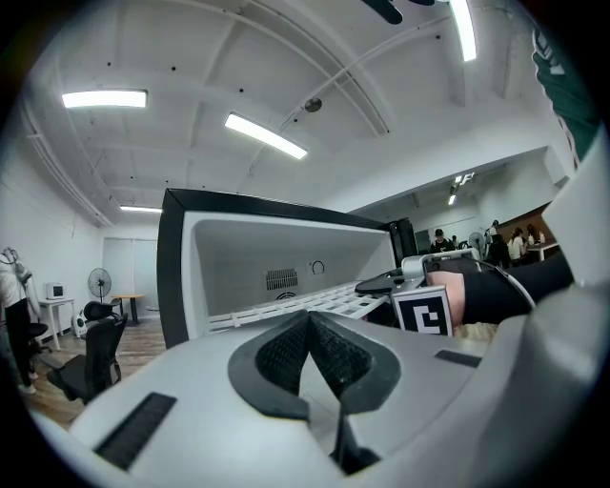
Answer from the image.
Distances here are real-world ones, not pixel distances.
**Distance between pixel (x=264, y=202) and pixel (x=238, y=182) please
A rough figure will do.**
Approximately 427 cm

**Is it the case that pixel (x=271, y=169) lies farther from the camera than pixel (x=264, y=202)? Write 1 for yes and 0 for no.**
1

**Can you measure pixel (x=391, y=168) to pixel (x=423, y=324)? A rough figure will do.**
Approximately 286 cm

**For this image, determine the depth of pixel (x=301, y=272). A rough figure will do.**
Approximately 40 cm

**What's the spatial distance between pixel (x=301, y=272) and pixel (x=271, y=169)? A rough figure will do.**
Approximately 363 cm

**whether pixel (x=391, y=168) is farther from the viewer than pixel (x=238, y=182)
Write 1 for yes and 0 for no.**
0

